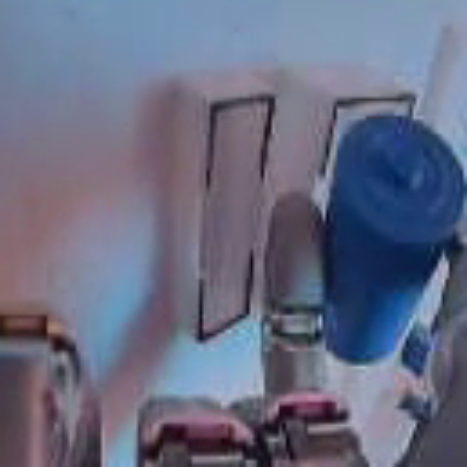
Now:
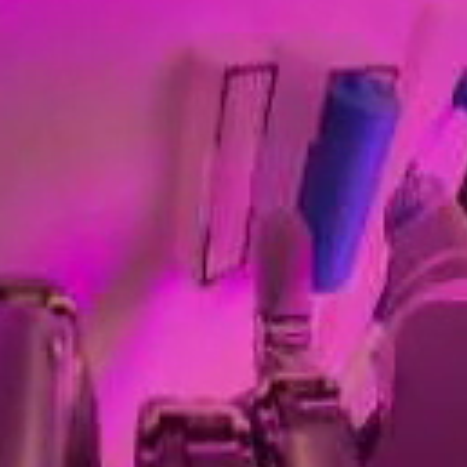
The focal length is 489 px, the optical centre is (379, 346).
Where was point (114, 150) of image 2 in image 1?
[95, 194]
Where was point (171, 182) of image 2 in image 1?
[164, 227]
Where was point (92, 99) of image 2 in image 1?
[67, 140]
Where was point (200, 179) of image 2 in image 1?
[194, 223]
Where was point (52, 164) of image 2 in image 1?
[26, 211]
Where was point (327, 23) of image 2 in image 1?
[336, 50]
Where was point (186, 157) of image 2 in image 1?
[179, 200]
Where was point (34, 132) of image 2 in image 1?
[3, 177]
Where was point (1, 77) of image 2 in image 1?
out of view
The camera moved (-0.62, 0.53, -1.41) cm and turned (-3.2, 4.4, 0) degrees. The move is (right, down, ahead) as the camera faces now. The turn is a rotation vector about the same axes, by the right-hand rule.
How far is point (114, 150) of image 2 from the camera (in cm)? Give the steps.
Match in image 1: (95, 194)
Lens distortion: too large to triangulate
Depth: about 10.1 cm
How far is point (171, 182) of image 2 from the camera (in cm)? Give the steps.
Match in image 1: (164, 227)
Lens distortion: too large to triangulate
Depth: about 12.2 cm
